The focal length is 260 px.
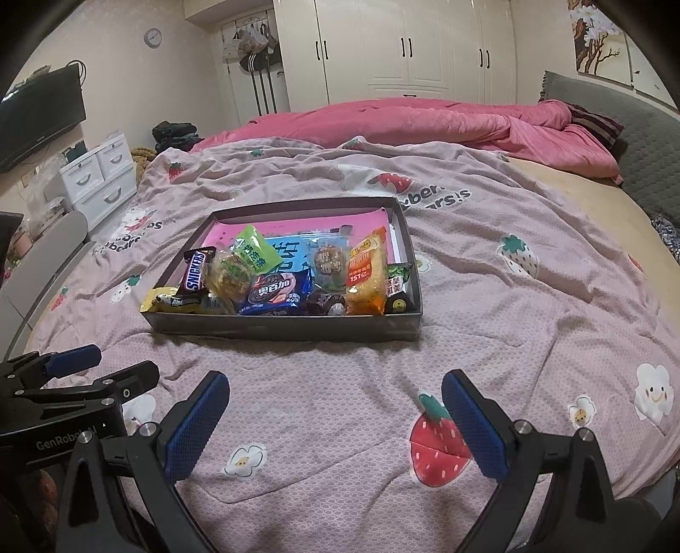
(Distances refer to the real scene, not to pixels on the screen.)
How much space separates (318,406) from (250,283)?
0.141 metres

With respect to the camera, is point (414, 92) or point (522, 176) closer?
point (522, 176)

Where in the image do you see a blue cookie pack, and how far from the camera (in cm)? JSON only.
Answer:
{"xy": [276, 292], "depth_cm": 24.3}

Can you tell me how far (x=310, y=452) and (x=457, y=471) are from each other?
10.2cm

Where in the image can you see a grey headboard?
[650, 161]

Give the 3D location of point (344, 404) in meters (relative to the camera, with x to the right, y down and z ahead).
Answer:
(0.005, 0.081, 0.187)

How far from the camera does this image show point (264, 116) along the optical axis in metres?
1.280

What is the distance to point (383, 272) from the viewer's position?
0.707ft

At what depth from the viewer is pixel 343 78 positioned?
1.830 meters

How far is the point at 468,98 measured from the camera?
177.3 cm

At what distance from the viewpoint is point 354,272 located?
0.233m

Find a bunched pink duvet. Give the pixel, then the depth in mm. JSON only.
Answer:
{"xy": [425, 123], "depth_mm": 636}

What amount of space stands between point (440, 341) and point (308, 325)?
11.4 centimetres

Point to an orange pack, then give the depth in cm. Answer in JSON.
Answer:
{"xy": [365, 274], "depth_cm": 22.2}

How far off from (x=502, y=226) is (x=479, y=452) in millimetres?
338

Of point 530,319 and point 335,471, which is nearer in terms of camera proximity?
point 335,471

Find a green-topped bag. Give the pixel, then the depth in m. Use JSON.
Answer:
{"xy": [251, 255], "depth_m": 0.304}

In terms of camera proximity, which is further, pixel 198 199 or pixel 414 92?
pixel 414 92

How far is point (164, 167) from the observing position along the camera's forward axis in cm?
60.3

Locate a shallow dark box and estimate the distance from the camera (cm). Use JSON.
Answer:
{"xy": [280, 329], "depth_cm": 22.6}

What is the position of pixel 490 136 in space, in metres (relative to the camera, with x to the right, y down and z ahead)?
(0.532, -0.559, 0.662)

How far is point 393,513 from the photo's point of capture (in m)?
0.122

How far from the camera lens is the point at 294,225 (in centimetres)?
37.3
